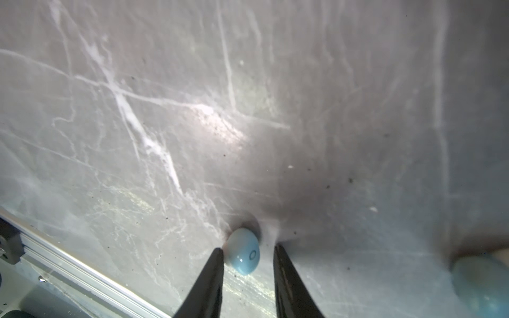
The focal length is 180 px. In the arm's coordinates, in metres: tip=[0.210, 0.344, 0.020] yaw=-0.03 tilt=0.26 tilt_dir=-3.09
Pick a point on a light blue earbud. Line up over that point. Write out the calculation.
Light blue earbud: at (243, 254)
Going straight down, the gripper lands at: (246, 255)
Offset right in the picture ≈ 0.000 m
Offset up in the picture ≈ 0.009 m
Picture right, in the arm's axes = (cos(yaw), sin(yaw)) = (cos(-0.03), sin(-0.03)) = (1.000, -0.030)
Picture up, in the arm's axes = (-sin(yaw), cos(yaw)) = (0.030, 1.000)
Move = offset right × picture right + offset up × picture up = 0.000 × (1.000, -0.030) + 0.009 × (0.030, 1.000) = (0.000, 0.009) m
Goal = tip + move = (0.210, 0.344) + (0.000, 0.009) = (0.210, 0.353) m
Distance to move = √(0.000² + 0.009²) = 0.009 m
Already lined up (within 0.02 m)? 0.009 < 0.02, so yes
